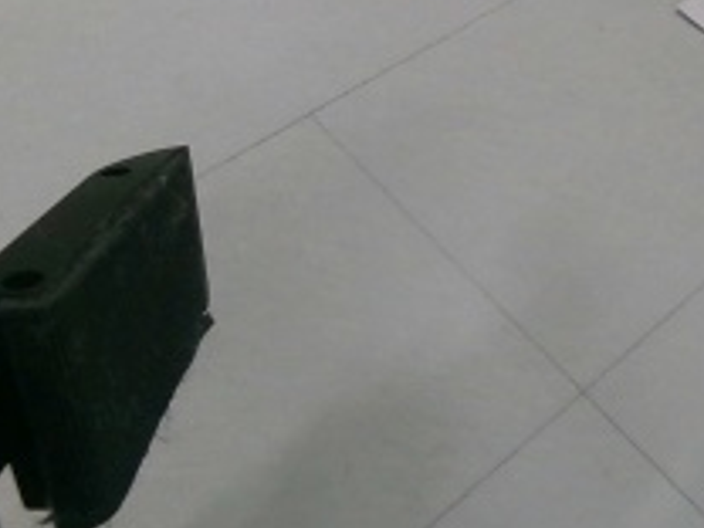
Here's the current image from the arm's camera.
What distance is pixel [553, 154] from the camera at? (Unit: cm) 16.8 centimetres
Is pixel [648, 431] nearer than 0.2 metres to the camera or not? Yes
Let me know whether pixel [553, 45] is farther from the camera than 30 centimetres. No
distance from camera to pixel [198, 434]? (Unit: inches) 5.3 inches
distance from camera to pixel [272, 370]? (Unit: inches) 5.6 inches
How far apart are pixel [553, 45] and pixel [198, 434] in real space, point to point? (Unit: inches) 5.1 inches
